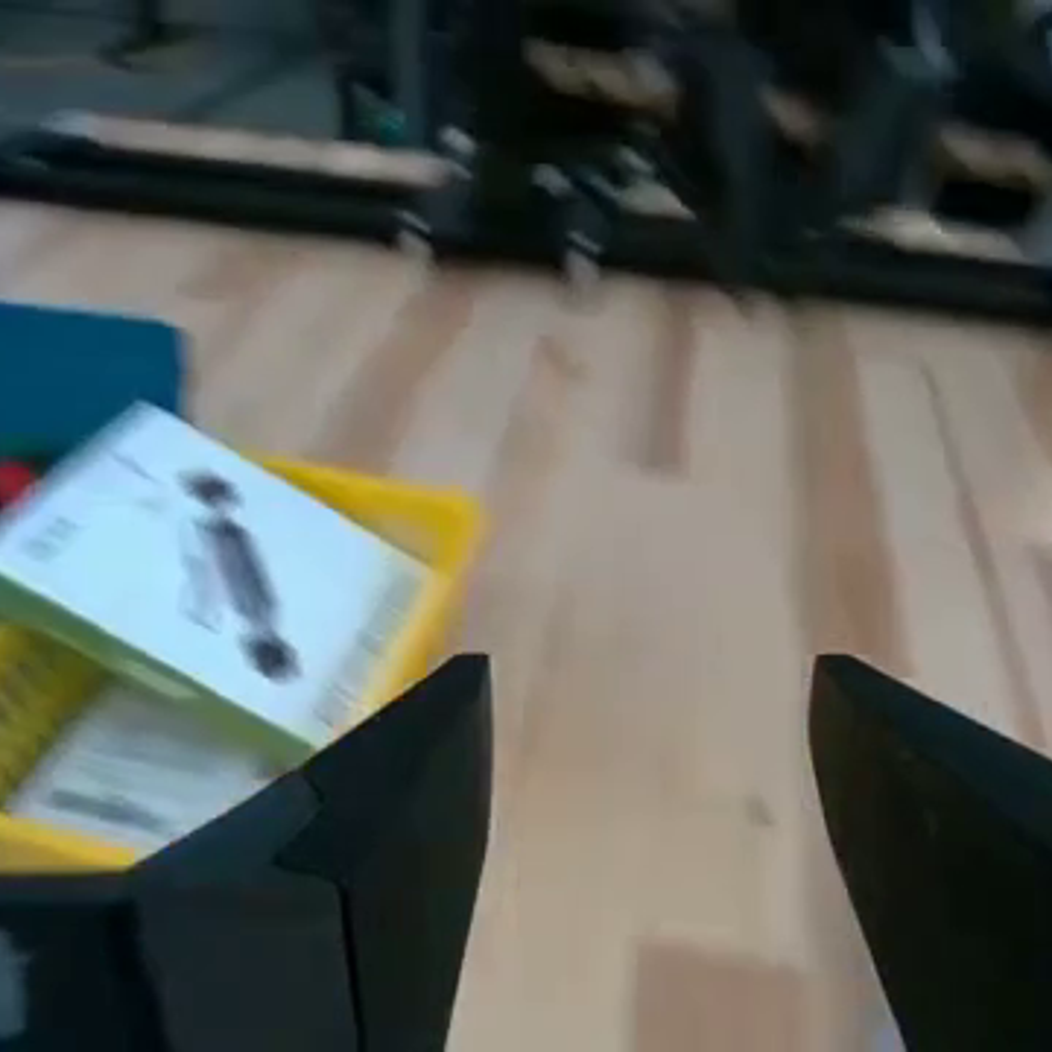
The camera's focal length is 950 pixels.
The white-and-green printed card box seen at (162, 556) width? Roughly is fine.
Looks like 109 mm.
